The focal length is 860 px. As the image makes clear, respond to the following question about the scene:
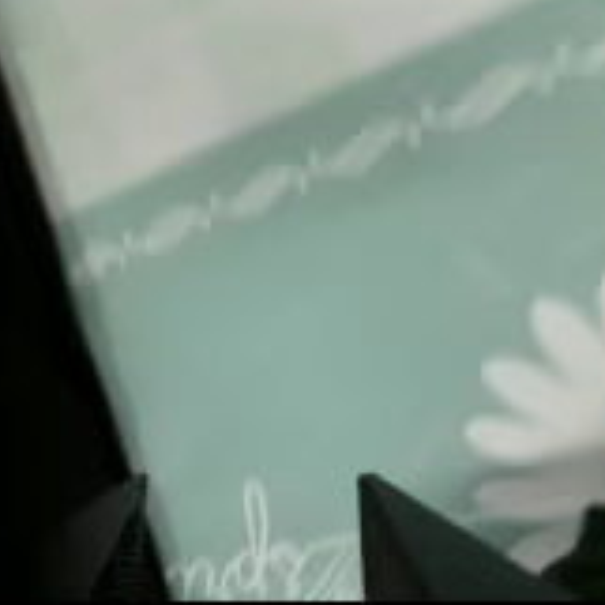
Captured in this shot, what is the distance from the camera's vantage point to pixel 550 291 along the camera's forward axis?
24.7 cm

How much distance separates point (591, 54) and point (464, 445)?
0.12 m

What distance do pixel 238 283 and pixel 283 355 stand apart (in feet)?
0.09

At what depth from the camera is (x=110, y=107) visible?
287mm

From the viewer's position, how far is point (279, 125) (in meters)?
0.27

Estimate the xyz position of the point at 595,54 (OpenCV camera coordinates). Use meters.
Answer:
(0.074, -0.063, 0.227)

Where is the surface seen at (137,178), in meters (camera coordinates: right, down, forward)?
(-0.056, -0.042, 0.291)

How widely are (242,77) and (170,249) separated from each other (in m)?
0.06

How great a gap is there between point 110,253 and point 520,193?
0.14m

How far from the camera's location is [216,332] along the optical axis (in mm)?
292

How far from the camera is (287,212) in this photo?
0.27 meters

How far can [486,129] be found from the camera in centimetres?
24.2

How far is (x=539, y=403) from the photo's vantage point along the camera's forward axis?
0.26 meters

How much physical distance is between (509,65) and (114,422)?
184 millimetres

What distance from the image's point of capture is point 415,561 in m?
0.15

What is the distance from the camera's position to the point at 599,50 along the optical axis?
0.23 m

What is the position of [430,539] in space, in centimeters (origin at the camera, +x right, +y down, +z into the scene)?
(2.3, 4.3, 15.6)
